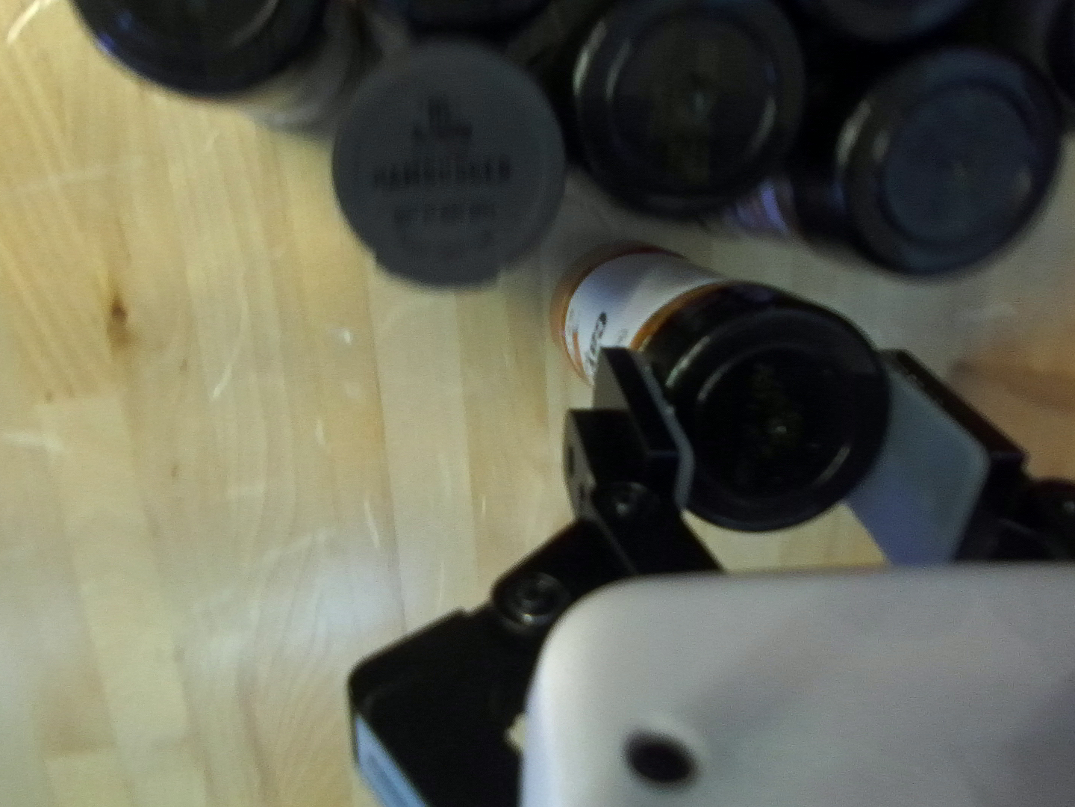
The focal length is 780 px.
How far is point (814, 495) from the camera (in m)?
0.146
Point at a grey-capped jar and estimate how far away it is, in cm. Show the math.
Location: (448, 161)
Opposite edges: (373, 72), (524, 254)
Apparent size = √((524 - 373)² + (254 - 72)²) = 236 px
Actual size ≈ 4.0 cm
Distance from the camera = focal length × actual size / apparent size = 780 × 4.0 / 236 = 13.2 cm
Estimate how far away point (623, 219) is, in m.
0.254
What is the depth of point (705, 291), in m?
0.157
